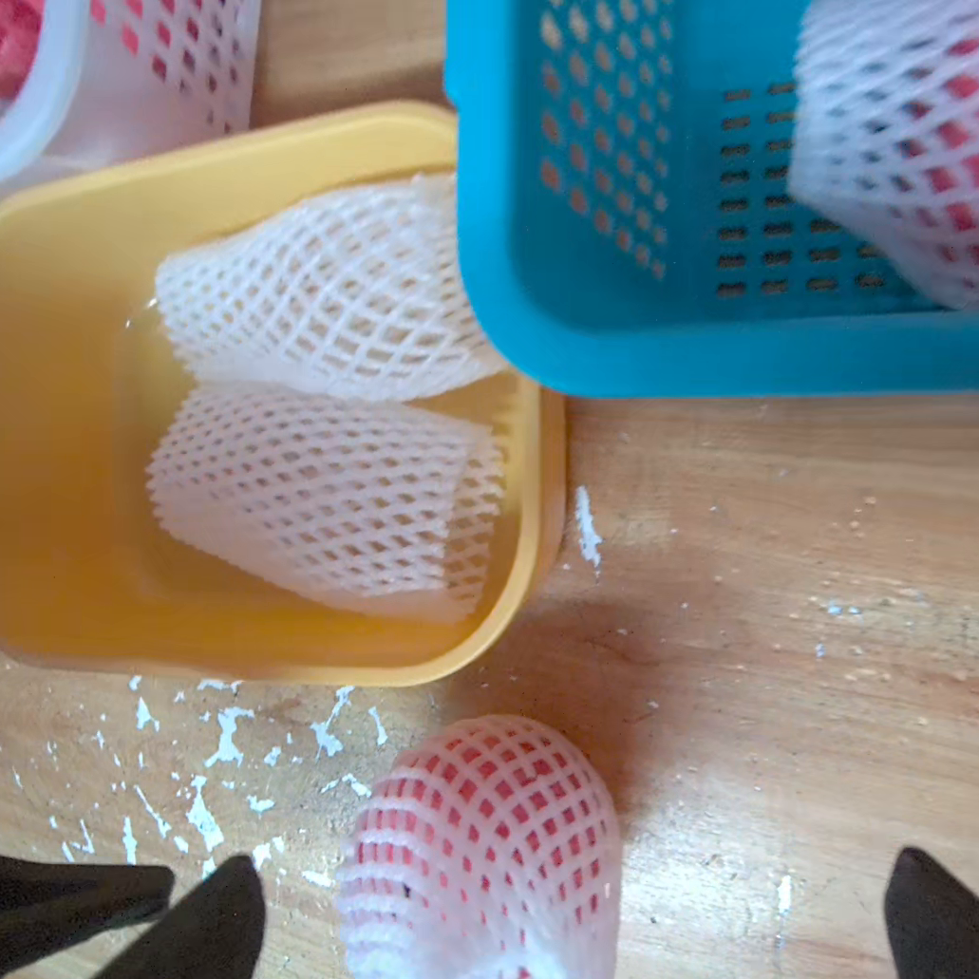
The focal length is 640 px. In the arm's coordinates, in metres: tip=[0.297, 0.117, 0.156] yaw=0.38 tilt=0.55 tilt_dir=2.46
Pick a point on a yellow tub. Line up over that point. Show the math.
Yellow tub: pixel (22, 481)
Where the gripper would land: (696, 678)
Error right in the picture ~ -0.274 m
Error up in the picture ~ 0.068 m
Picture right, in the arm's axes = (cos(yaw), sin(yaw)) = (cos(0.38), sin(0.38)) = (0.929, 0.371)
Picture up, in the arm's axes = (-sin(yaw), cos(yaw)) = (-0.371, 0.929)
Move = error right * picture right + error up * picture up = -0.274 * (0.929, 0.371) + 0.068 * (-0.371, 0.929) = (-0.280, -0.038) m
Goal = tip + move = (0.297, 0.117) + (-0.280, -0.038) = (0.017, 0.079) m
Length of the move = sqrt((-0.280)**2 + (-0.038)**2) = 0.283 m
Already lined up (within 0.02 m)? 0.283 >= 0.02, so no
